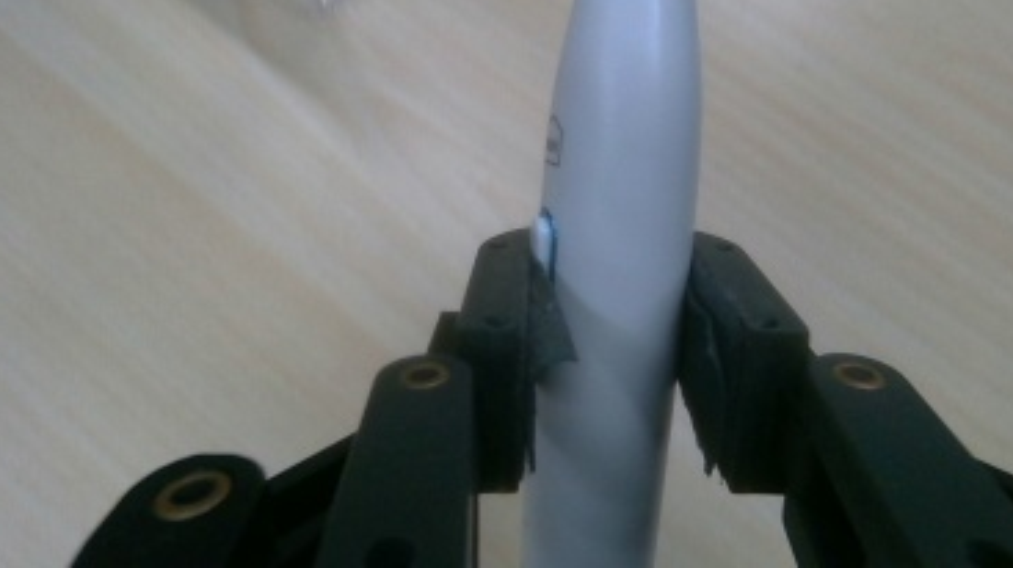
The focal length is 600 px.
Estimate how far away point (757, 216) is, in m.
0.221
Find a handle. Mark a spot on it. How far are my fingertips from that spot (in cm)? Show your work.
Where the fingertips would meet: pixel (595, 271), depth ≈ 11.2 cm
Handle: pixel (625, 249), depth ≈ 8.4 cm
Forward = object depth − fingertip depth = 8.4 − 11.2 = -2.8 cm
Right of the fingertips ≈ 0.2 cm
Down from the fingertips ≈ -0.5 cm
Straight-line distance = √(forward² + right² + down²) = √((-2.8)² + 0.2² + (-0.5)²) = 2.9 cm
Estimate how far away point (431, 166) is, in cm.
21.9
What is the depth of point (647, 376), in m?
0.088
